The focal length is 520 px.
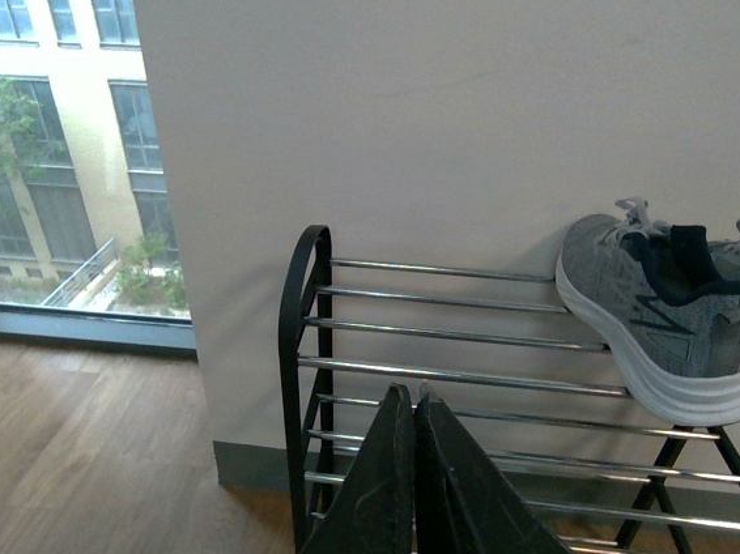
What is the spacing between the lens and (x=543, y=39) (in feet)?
1.534

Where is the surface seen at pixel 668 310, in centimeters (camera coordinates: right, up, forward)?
(20.3, -2.3, 35.5)

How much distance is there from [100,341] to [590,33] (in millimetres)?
1187

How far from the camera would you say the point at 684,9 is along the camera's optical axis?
44.7cm

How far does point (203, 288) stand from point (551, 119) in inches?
17.32

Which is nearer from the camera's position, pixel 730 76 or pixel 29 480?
pixel 730 76

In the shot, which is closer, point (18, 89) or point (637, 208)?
point (637, 208)

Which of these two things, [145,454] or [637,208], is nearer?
[637,208]

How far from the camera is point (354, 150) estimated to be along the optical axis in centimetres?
53.9

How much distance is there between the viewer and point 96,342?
1223 millimetres

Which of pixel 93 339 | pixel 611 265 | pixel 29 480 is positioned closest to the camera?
pixel 611 265

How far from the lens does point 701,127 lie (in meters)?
0.489

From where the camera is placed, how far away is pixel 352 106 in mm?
518

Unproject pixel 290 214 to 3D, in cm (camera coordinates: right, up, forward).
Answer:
(-8.8, 6.9, 58.3)

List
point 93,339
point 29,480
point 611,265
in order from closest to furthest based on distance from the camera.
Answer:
point 611,265, point 29,480, point 93,339

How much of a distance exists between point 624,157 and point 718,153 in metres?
0.085

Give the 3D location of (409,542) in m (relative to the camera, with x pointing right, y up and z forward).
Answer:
(0.005, -0.032, 0.062)

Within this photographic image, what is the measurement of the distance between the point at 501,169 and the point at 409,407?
1.553 feet

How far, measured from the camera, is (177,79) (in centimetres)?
52.5

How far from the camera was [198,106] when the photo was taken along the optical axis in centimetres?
53.7

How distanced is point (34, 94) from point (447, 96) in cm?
89.7

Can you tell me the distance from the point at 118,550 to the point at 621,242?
2.701ft

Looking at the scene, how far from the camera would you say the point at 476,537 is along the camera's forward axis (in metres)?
0.062
